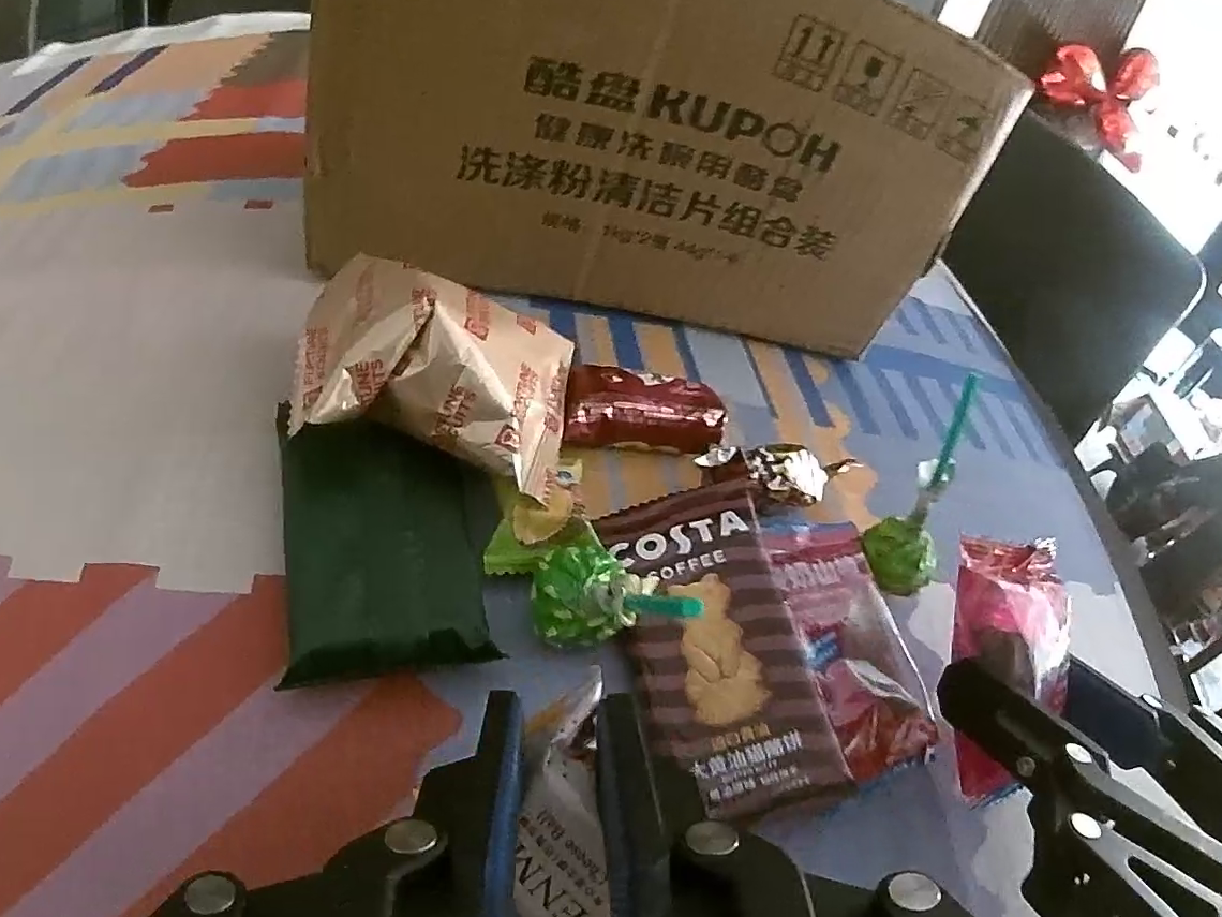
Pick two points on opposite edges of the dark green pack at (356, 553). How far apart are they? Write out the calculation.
Physical size ≈ 5.0 cm
Opposite edges: (284, 555), (485, 550)
Size in the image = √((485 - 284)² + (555 - 550)²) = 201 px
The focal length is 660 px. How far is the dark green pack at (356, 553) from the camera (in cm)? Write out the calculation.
Depth = focal length · physical size / size in the image = 660 · 5.0 / 201 = 16.4 cm
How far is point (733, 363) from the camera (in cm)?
24.4
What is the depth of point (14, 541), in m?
0.14
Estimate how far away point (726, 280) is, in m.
0.23
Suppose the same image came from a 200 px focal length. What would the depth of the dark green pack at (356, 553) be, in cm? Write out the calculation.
Depth = focal length · physical size / size in the image = 200 · 5.0 / 201 = 5.0 cm
